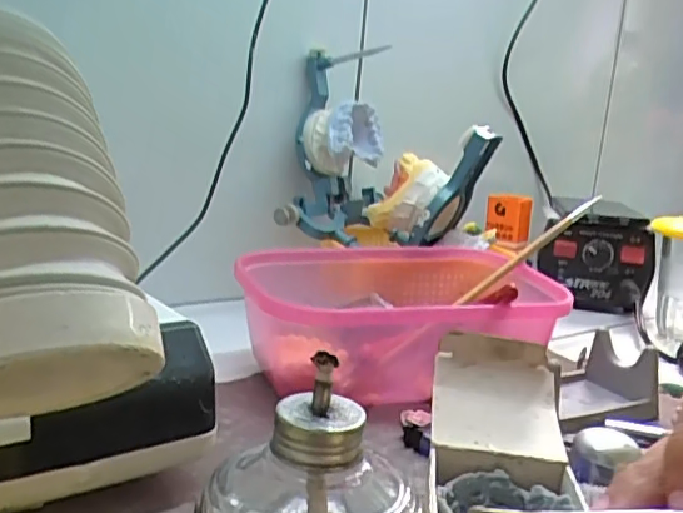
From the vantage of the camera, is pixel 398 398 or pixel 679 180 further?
pixel 679 180

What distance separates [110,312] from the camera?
16.6 centimetres

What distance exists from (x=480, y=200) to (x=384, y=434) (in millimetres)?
764

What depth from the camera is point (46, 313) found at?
155 mm

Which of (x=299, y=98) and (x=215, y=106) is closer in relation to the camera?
(x=299, y=98)

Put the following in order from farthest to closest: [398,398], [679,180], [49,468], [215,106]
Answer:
1. [679,180]
2. [215,106]
3. [398,398]
4. [49,468]

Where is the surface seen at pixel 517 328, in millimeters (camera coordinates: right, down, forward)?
(100, 41, 394)

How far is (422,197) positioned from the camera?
1.682 feet

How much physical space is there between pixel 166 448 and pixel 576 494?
6.10 inches

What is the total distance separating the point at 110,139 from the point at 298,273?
0.694m

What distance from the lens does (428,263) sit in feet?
1.608

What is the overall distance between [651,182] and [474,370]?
2.782ft

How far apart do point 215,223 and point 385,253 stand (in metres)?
0.279

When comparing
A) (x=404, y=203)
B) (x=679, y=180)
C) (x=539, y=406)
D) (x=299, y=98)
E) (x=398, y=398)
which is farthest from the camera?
(x=679, y=180)

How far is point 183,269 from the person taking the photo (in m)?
0.734

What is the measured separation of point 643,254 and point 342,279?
318 millimetres

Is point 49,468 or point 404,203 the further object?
point 404,203

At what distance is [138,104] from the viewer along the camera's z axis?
3.042 feet

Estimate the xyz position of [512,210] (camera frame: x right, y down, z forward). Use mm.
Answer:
(162, -43, 656)

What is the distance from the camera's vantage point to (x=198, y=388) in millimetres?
279

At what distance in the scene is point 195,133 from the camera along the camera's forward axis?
3.032 feet

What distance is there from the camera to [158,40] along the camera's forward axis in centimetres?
77.3

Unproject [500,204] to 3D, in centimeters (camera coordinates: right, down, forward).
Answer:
(15.3, -5.0, 66.3)
